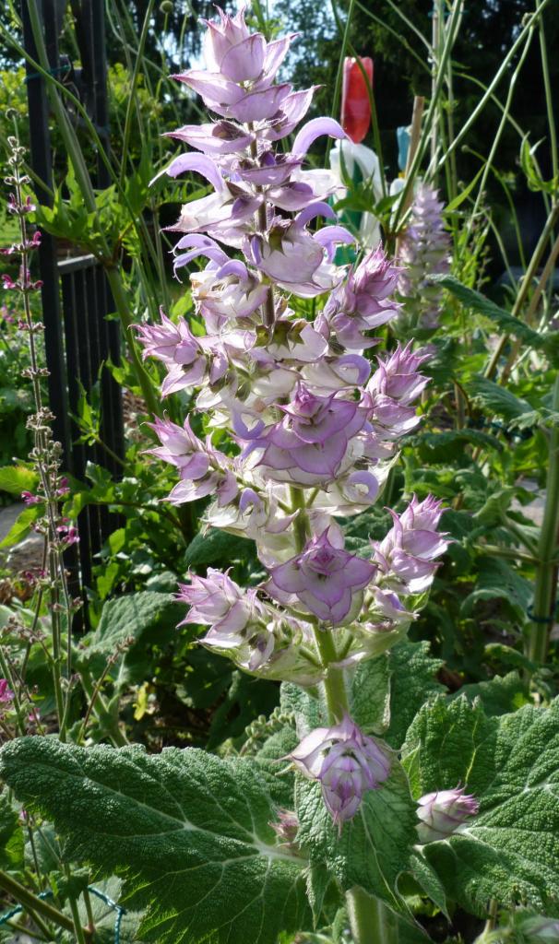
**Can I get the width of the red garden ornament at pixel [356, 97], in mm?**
Maybe 34 mm.

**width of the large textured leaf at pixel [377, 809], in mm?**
It's about 67 mm across.

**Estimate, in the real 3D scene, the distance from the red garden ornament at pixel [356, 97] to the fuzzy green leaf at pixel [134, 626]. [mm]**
Looks like 831 mm.

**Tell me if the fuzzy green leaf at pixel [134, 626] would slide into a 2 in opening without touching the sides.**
No.

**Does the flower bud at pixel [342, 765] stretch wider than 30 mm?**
Yes.

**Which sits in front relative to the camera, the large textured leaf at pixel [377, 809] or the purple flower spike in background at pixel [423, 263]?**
Pretty sure it's the large textured leaf.

